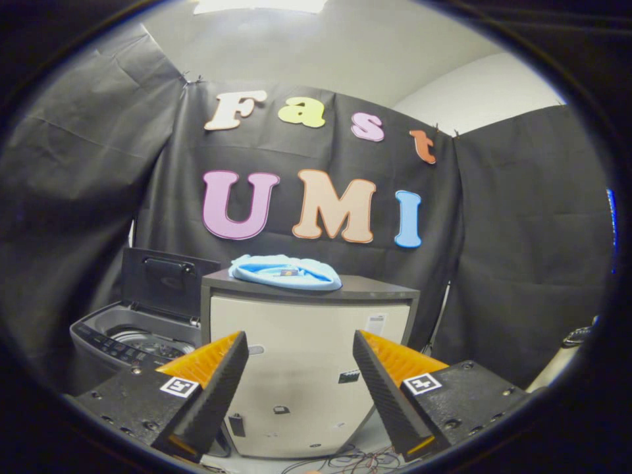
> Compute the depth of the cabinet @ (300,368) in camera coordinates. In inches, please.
11.3 in
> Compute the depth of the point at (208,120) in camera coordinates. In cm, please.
74.4 cm
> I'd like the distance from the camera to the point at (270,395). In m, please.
0.270 m
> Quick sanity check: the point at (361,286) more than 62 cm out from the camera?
no
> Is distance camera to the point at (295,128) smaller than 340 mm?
no
